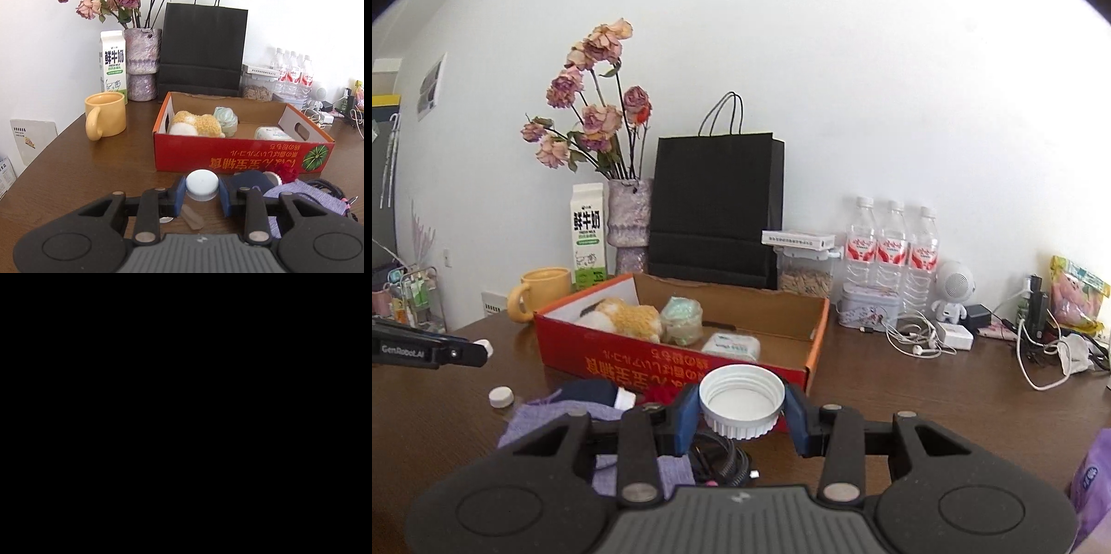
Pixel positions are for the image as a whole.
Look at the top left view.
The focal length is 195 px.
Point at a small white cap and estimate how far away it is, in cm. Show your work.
Pixel: (202, 182)
Endpoints: (202, 169), (202, 201)
Size in pixels = 201 − 169 = 32 px
Actual size ≈ 2.4 cm
Depth = focal length × actual size ÷ size in pixels = 195 × 2.4 ÷ 32 = 14.6 cm
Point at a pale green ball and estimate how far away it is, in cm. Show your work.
Pixel: (226, 120)
Endpoints: (219, 106), (235, 133)
Size in pixels = √((235 − 219)² + (133 − 106)²) = 31 px
Actual size ≈ 7.0 cm
Depth = focal length × actual size ÷ size in pixels = 195 × 7.0 ÷ 31 = 44.0 cm
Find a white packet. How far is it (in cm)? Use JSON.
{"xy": [273, 133], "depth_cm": 37.4}
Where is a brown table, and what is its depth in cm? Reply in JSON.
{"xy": [74, 167], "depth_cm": 28.6}
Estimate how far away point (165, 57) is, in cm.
55.9
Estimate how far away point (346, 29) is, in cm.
60.0
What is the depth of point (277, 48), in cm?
62.9
